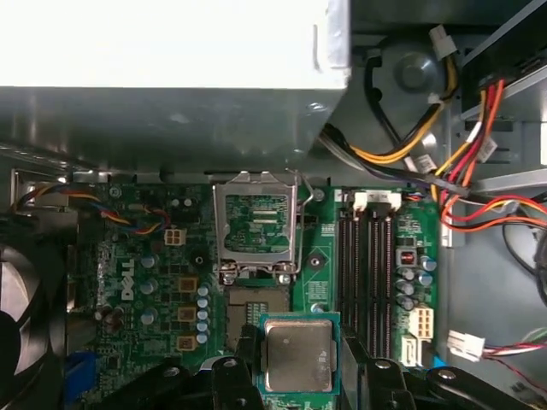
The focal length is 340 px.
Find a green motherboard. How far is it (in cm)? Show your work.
Pixel: (156, 279)
Edges: (84, 293), (436, 293)
Apparent span = 436 − 84 = 352 px
True span ≈ 22.9 cm
Depth = focal length × true span ÷ apparent span = 340 × 22.9 ÷ 352 = 22.1 cm
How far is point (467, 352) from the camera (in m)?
0.214
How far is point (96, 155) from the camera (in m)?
0.172
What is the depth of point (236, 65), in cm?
7.9
